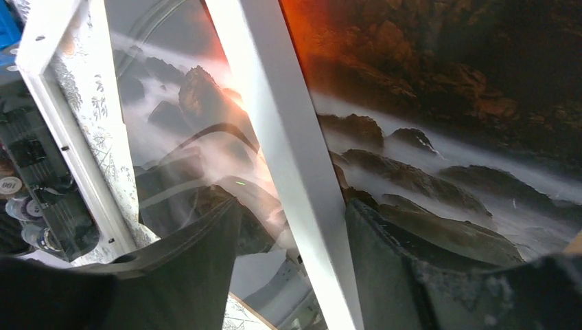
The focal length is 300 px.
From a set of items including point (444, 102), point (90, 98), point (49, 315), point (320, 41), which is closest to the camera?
point (49, 315)

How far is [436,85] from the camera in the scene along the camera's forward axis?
0.109m

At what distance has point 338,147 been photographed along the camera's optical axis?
144mm

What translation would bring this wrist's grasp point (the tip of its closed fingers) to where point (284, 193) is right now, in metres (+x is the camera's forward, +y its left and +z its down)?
(0.001, 0.004, -0.006)

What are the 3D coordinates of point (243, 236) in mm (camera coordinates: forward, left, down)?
(218, 37, 50)

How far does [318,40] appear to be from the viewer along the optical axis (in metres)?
0.130

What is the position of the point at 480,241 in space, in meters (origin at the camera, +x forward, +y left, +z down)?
(0.119, -0.076, 0.030)

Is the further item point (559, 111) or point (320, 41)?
point (320, 41)

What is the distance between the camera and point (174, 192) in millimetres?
256

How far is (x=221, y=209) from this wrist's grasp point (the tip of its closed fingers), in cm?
3.8

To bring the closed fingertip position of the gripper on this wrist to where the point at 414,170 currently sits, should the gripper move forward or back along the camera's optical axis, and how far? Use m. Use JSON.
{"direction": "back", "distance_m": 0.024}

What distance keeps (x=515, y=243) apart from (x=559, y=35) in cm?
7.2

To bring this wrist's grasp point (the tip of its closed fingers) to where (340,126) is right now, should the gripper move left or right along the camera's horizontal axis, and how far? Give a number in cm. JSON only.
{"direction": "right", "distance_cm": 2.3}

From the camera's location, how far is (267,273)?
0.218 metres

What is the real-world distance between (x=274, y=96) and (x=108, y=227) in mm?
347

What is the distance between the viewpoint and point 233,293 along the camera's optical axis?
262mm

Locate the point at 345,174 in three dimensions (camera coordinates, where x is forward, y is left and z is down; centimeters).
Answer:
(14.7, -2.6, 0.3)

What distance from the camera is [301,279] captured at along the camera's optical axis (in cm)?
19.6

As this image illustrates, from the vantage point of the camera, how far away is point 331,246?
14.9cm

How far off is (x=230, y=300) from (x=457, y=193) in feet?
0.773

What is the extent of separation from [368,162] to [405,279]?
0.245 feet

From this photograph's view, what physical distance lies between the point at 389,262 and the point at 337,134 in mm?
74

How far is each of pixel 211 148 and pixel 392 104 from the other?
0.420ft

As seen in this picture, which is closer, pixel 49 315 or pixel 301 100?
pixel 49 315

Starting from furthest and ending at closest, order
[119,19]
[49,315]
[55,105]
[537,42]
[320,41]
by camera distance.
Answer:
[55,105], [119,19], [320,41], [537,42], [49,315]

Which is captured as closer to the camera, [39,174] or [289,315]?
[289,315]

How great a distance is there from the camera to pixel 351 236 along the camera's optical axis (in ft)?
0.435
